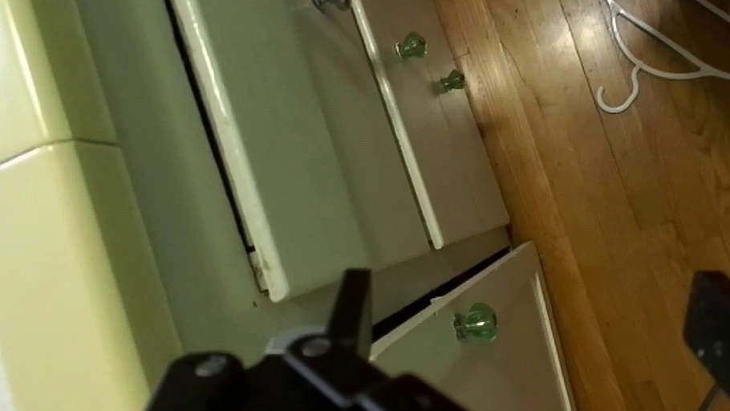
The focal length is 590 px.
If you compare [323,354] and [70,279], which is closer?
[323,354]

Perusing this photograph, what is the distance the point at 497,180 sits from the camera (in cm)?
104.8

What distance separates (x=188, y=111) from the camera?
0.966 ft

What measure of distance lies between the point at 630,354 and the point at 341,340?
3.235ft

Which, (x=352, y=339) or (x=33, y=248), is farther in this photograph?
(x=33, y=248)

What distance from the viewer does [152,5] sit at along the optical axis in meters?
0.29

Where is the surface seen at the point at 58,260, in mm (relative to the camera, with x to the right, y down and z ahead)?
(-100, 18, 203)

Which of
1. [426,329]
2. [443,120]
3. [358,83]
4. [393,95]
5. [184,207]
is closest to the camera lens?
[184,207]

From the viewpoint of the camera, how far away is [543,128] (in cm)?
101.4

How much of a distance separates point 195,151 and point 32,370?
0.12m

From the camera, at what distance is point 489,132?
3.451ft

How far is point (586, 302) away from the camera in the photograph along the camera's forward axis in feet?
3.25

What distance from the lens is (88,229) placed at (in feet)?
0.67

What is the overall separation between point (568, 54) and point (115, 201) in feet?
3.05

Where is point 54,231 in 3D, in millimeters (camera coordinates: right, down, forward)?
(-102, 9, 203)

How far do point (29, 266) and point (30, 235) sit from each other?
10 mm

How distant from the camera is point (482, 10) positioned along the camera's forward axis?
1.05 metres
